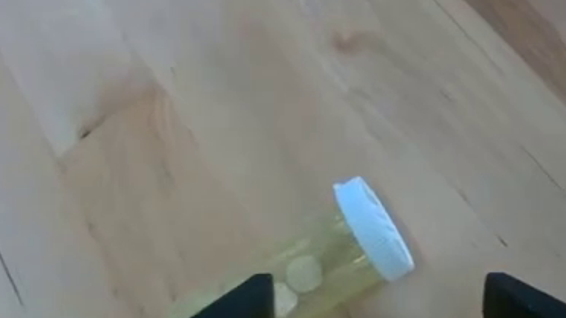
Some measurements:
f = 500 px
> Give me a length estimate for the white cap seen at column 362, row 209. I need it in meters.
Roughly 0.028 m
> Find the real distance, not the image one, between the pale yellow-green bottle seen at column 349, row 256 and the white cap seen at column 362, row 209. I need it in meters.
Roughly 0.019 m
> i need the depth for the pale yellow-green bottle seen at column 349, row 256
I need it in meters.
Roughly 0.136 m
